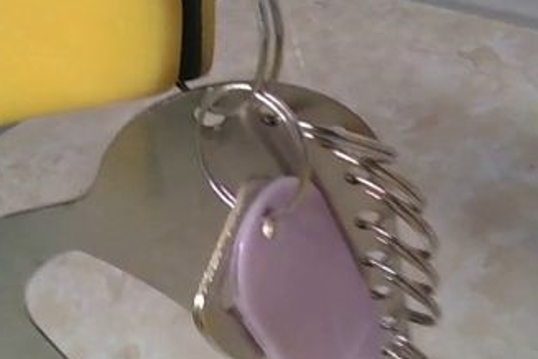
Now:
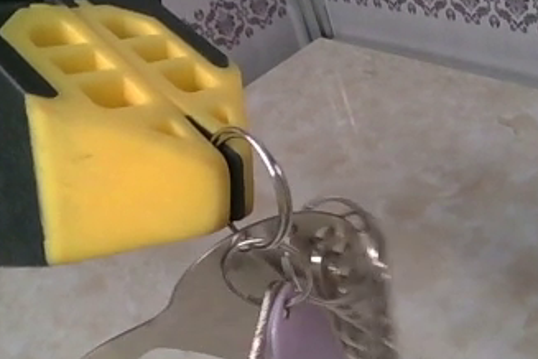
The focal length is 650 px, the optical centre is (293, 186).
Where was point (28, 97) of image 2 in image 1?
moved
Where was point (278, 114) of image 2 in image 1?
[222, 45]
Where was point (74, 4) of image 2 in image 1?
out of view
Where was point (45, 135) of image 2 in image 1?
moved
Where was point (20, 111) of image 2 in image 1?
moved
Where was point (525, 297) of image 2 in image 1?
[485, 234]
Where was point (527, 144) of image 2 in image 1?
[487, 76]
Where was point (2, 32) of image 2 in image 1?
out of view
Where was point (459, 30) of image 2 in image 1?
out of view
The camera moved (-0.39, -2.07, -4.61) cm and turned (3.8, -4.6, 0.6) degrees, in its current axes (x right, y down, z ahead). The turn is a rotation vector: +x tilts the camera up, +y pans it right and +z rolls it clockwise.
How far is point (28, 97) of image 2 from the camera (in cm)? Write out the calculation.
Same point in image 1: it moved, so can't triangulate
Depth: about 11.7 cm
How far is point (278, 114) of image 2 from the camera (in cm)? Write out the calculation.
Same point in image 1: (222, 45)
Lens distortion: small
Corrected for the turn = (222, 45) rotated by (-3.8, 4.6, -0.6) degrees = (274, 91)
Disparity in y = 91 - 114 = -23 px
Pixels from centre = 91 - 186 = -95 px
Depth = (focal length * move down - pixels from centre * move ahead) / disparity = (650 * (-2.07) - (-95) * (-4.61)) / (-23) = (-1345.5 - 437.95) / (-23) = -1783.45 / (-23) = 77.5 cm
